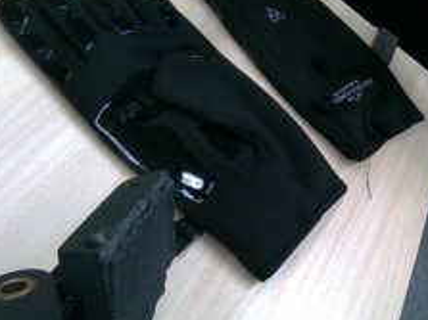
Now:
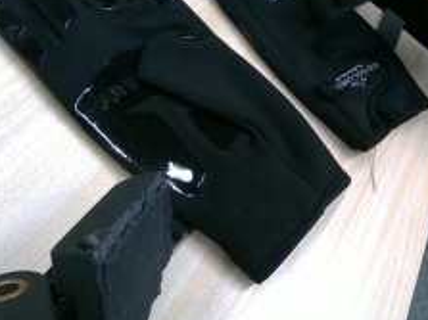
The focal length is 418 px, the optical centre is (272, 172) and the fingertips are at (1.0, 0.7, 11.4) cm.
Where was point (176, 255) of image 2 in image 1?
[187, 255]
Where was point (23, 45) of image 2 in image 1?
[51, 66]
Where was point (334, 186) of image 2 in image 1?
[332, 193]
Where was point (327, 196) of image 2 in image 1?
[325, 202]
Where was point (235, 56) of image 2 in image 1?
[239, 73]
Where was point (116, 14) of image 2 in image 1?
[132, 37]
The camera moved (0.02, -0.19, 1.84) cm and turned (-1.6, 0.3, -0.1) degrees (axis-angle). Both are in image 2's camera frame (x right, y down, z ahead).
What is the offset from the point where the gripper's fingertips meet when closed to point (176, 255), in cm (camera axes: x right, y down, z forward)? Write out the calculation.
Same point in image 1: (187, 255)
Lens distortion: small
Corrected for the turn = (187, 255) rotated by (1.6, -0.3, 0.1) degrees = (185, 243)
Parallax in y = 243 - 255 = -12 px
Pixels from centre = 243 - 172 = 71 px
Depth = (focal length * move down - pixels from centre * move ahead) / parallax = (418 * (-0.19) - 71 * 1.84) / (-12) = (-79.42 - 130.64) / (-12) = -210.06 / (-12) = 17.5 cm
Right of the camera = (x - centre x) * depth / focal length = (176 - 272) * 17.5 / 418 = -4.0 cm
Down from the camera = (y - centre y) * depth / focal length = (255 - 172) * 17.5 / 418 = 3.5 cm
Offset = (right, down, depth) - fingertips = (-4.0, 3.5, 17.5) - (1.0, 0.7, 11.4) = (-5.0, 2.8, 6.1) cm
Is that point where the fingertips would close? no
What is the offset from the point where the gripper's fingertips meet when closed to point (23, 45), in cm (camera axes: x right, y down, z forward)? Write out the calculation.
Same point in image 1: (51, 66)
Lens distortion: small
Corrected for the turn = (51, 66) rotated by (1.6, -0.3, 0.1) degrees = (47, 53)
Parallax in x = 47 - 23 = 24 px
Pixels from centre = 47 - 272 = -225 px
Depth = (focal length * move right - pixels from centre * move ahead) / parallax = (418 * 0.02 - (-225) * 1.84) / 24 = (8.36 - (-414)) / 24 = 422.36 / 24 = 17.6 cm
Right of the camera = (x - centre x) * depth / focal length = (23 - 272) * 17.6 / 418 = -10.5 cm
Down from the camera = (y - centre y) * depth / focal length = (45 - 172) * 17.6 / 418 = -5.3 cm
Offset = (right, down, depth) - fingertips = (-10.5, -5.3, 17.6) - (1.0, 0.7, 11.4) = (-11.5, -6.0, 6.2) cm
Is that point where the fingertips would close? no
